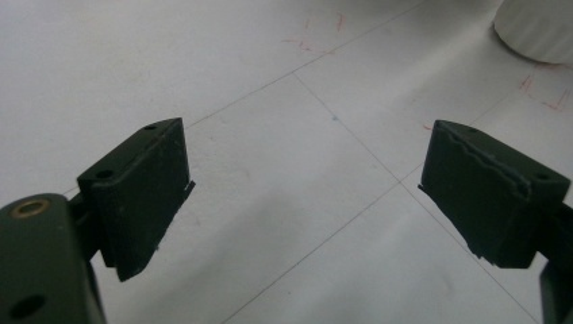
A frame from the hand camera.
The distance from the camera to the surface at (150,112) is 17 centimeters.
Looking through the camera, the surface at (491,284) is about 13 centimeters away.
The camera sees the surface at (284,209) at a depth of 14 centimeters.
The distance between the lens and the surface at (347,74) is 19 centimeters.
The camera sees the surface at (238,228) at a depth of 14 centimeters.
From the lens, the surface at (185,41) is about 19 centimeters away.
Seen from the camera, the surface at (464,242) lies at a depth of 14 centimeters.
